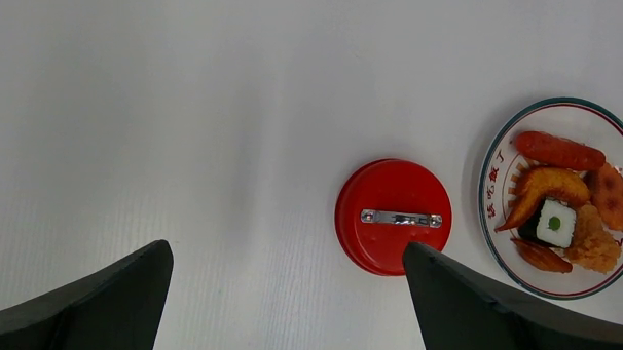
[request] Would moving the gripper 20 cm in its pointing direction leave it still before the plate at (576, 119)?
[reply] Yep.
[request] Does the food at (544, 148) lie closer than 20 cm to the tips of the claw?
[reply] Nope.
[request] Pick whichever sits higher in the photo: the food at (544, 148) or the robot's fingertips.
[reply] The food at (544, 148).
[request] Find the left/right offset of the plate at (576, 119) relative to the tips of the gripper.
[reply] 284 mm right.
